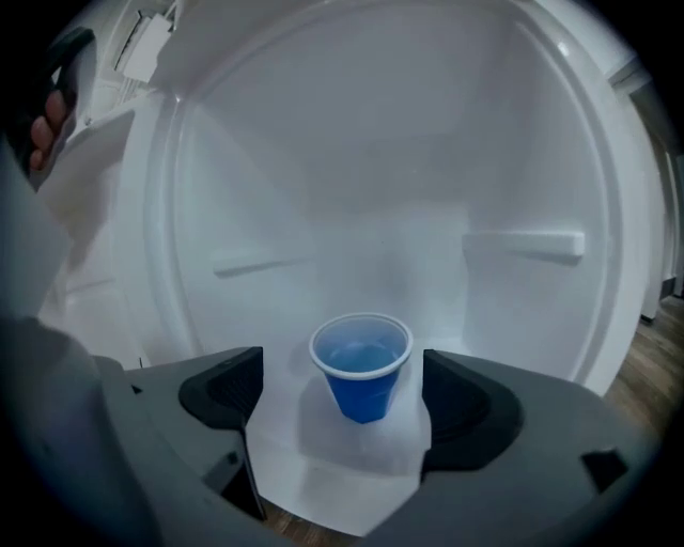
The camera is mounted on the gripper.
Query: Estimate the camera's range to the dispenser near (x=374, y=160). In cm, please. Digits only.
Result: 17.1
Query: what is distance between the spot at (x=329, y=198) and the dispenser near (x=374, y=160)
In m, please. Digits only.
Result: 0.073
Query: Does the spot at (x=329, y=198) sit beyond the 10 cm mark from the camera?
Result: Yes
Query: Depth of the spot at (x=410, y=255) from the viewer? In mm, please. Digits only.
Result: 186
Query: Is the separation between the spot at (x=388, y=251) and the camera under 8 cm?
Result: No
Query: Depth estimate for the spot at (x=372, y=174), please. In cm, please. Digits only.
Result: 17.6
